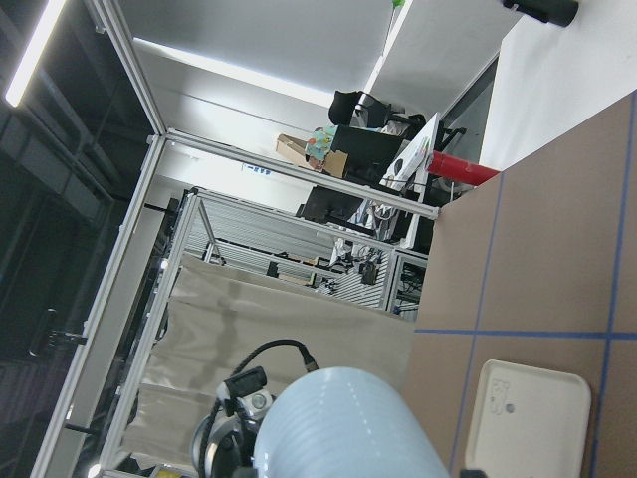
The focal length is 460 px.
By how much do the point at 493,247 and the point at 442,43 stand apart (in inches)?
113.34

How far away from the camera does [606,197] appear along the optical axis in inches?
29.27

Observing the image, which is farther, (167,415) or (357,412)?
(167,415)

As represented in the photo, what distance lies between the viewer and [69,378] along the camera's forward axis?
1.243 metres

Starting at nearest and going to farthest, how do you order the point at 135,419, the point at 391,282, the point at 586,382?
the point at 586,382
the point at 135,419
the point at 391,282

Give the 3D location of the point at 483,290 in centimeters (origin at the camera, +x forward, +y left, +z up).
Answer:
(107.2, -38.1, -12.3)

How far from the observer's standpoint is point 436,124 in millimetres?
2253

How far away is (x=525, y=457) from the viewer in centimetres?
76.0

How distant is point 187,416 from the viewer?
1857mm

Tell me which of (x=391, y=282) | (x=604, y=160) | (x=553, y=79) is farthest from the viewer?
(x=391, y=282)

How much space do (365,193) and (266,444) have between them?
1.345 m

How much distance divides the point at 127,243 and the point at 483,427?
105.2cm

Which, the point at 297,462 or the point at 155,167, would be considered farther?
the point at 155,167

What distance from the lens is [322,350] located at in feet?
6.418

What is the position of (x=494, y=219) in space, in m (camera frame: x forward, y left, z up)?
(1.115, -0.423, 0.043)

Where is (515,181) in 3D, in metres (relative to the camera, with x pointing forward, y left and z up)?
(1.066, -0.453, 0.129)

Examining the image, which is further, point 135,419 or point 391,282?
point 391,282

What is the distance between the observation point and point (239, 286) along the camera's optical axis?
1.944m

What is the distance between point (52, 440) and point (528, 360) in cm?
119.4

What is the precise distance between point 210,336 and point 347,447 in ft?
6.188

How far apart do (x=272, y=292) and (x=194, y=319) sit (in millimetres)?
337

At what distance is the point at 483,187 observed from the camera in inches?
48.50

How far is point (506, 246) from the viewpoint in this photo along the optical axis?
1025 millimetres
